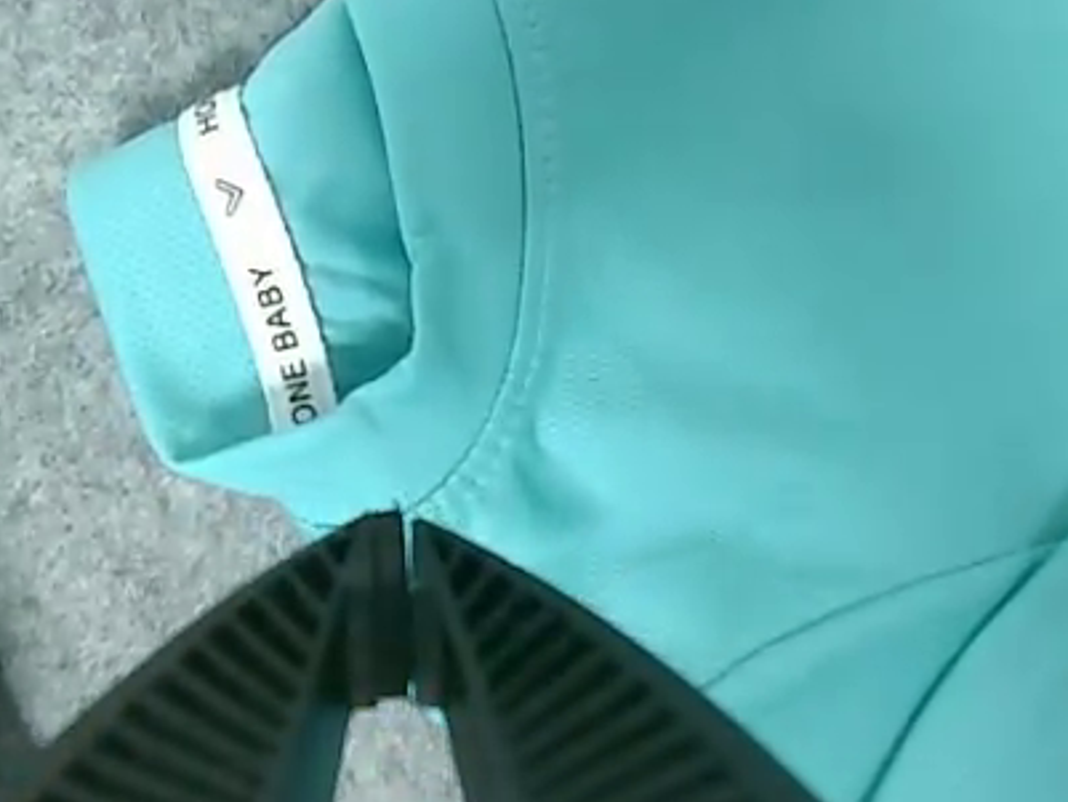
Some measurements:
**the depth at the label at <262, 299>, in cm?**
around 17.3 cm

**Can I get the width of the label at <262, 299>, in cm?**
around 1.0 cm

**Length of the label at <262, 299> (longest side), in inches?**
around 1.9 in

